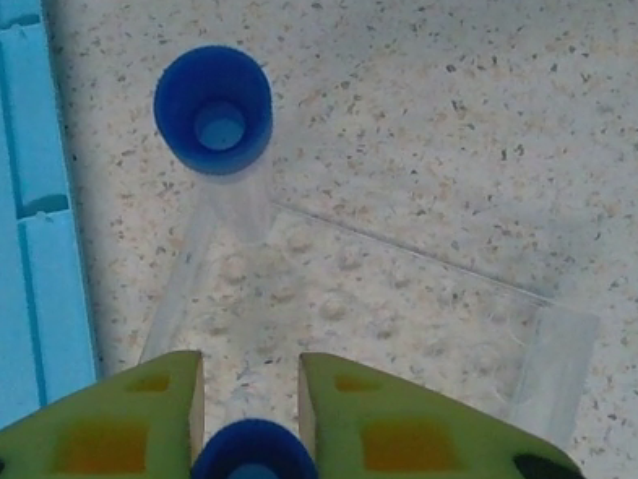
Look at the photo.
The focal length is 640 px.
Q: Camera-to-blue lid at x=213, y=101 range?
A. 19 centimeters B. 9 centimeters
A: B
